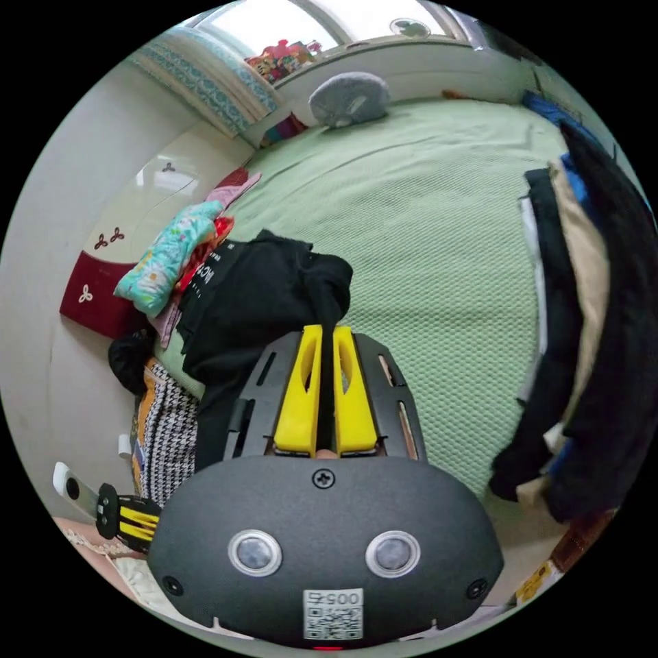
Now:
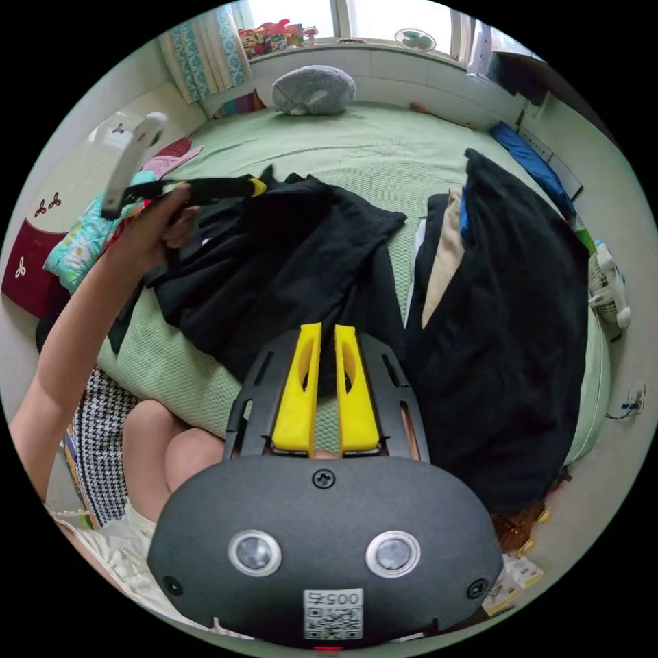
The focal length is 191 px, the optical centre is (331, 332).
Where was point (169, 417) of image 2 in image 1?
hidden
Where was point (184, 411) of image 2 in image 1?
hidden
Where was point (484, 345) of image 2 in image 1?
moved
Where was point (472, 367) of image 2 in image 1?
moved
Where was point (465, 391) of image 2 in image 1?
moved
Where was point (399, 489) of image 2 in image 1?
on the gripper
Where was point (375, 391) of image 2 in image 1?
on the gripper
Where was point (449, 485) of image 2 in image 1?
on the gripper
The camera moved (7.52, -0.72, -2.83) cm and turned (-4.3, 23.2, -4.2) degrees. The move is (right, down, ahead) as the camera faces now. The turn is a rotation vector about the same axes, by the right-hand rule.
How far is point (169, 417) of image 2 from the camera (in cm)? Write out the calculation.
Same point in image 1: hidden, so can't triangulate
Depth ≈ 29.1 cm
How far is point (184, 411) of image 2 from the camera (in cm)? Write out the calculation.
Same point in image 1: hidden, so can't triangulate
Depth ≈ 27.7 cm
